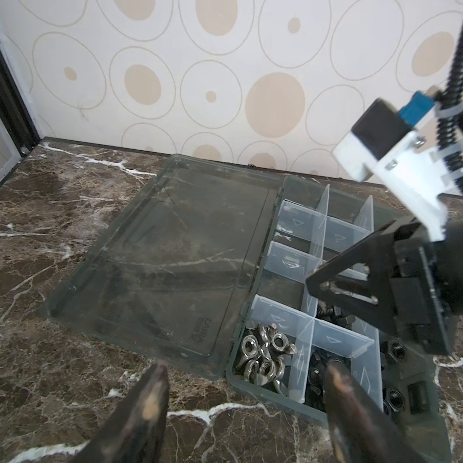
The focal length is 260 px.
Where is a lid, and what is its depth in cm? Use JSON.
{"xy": [154, 293], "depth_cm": 31.0}
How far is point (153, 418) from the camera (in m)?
0.07
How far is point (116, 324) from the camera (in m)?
0.28
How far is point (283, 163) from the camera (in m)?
0.54
